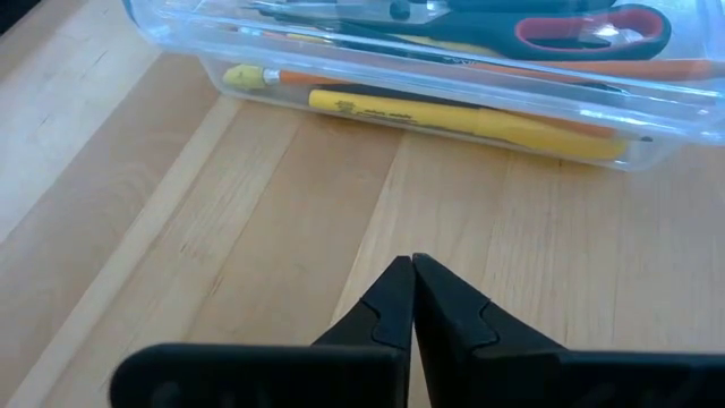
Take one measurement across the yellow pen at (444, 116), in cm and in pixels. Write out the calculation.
Actual span ≈ 12.8 cm
Opposite edges: (312, 91), (625, 150)
Span in the image = √((625 − 312)² + (150 − 91)²) = 319 px
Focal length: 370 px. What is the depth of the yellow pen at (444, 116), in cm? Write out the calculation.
Depth = focal length × actual span / span in the image = 370 × 12.8 / 319 = 14.8 cm
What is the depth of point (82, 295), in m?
0.136
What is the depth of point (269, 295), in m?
0.133
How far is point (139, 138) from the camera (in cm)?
16.7
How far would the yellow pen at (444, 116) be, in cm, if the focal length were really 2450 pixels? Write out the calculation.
Depth = focal length × actual span / span in the image = 2450 × 12.8 / 319 = 98.3 cm
